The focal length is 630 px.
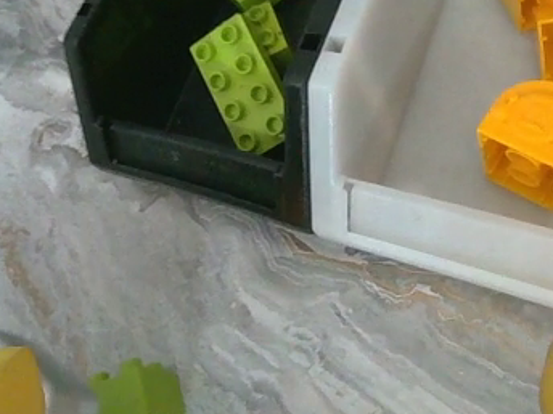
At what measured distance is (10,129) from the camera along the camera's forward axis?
376 millimetres

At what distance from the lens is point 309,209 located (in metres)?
0.243

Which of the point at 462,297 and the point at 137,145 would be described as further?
the point at 137,145

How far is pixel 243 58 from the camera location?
288mm

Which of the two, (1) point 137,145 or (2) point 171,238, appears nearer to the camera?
(1) point 137,145

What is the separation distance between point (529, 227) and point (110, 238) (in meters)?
0.204

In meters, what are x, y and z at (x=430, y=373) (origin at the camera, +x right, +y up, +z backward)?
(0.058, -0.063, -0.246)

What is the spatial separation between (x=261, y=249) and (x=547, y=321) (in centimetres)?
12.2

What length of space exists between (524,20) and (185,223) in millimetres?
182

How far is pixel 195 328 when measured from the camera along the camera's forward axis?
289 millimetres

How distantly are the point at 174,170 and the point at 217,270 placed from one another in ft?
0.167

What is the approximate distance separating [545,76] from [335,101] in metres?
0.096

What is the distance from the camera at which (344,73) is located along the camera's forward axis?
211mm

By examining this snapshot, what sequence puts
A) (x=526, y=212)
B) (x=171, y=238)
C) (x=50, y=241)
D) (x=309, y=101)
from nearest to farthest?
(x=309, y=101)
(x=526, y=212)
(x=171, y=238)
(x=50, y=241)

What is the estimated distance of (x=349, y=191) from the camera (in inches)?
9.06

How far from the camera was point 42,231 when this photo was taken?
34.0cm

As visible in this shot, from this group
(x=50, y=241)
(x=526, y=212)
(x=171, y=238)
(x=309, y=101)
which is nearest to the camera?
(x=309, y=101)

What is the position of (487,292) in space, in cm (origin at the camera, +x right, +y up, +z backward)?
(8.2, -3.3, -24.6)

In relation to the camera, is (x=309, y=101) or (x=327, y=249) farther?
(x=327, y=249)

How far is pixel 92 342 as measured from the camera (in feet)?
1.003

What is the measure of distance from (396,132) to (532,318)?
93 millimetres

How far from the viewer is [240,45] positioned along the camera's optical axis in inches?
11.41

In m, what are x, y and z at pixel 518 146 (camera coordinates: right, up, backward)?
(0.081, 0.020, -0.208)
